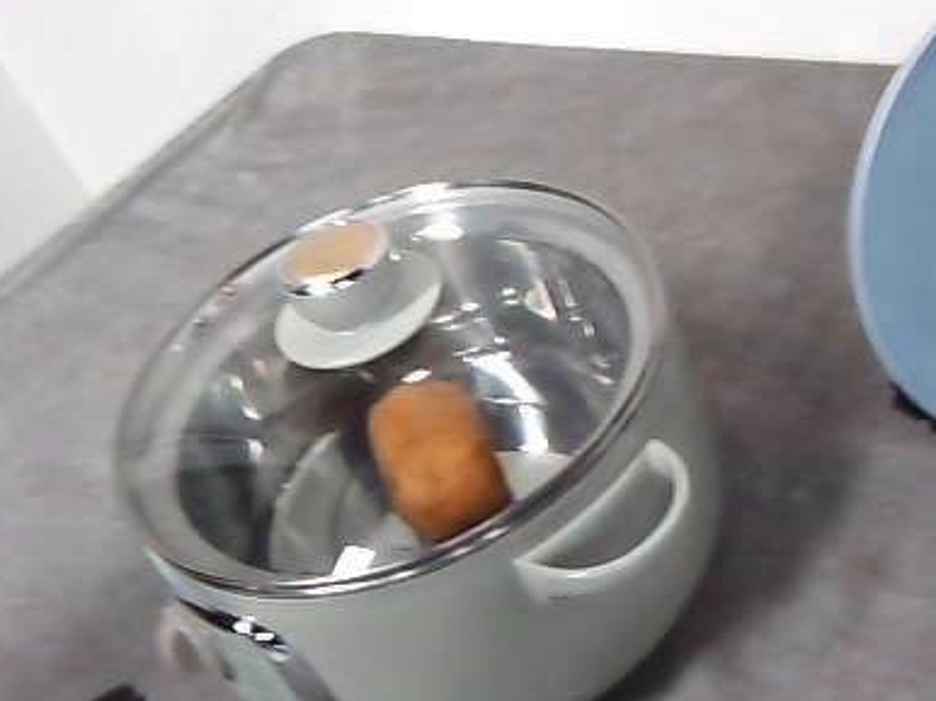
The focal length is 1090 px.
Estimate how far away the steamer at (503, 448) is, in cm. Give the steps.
Actual size ≈ 22.3 cm
Edges: (157, 564), (695, 384)
Size in the image = sqrt((695 - 157)^2 + (564 - 384)^2) = 567 px
Distance = focal length * actual size / size in the image = 1090 * 22.3 / 567 = 42.9 cm
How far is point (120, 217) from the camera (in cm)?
91.3
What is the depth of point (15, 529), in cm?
67.1
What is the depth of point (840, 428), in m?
0.545
